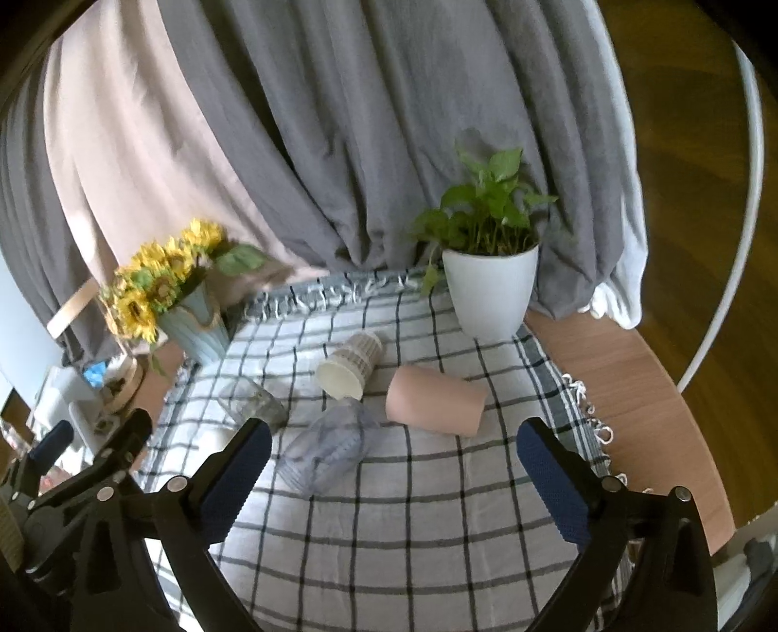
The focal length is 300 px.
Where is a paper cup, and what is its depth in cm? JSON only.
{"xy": [344, 374], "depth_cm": 37.6}
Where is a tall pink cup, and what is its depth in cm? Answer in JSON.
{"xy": [422, 398], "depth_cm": 31.9}
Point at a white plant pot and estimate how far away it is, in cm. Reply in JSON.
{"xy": [490, 290], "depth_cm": 37.2}
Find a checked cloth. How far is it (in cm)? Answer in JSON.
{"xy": [438, 534], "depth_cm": 25.2}
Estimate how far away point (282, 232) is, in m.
0.580
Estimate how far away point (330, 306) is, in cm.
59.5
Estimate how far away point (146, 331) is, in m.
0.375
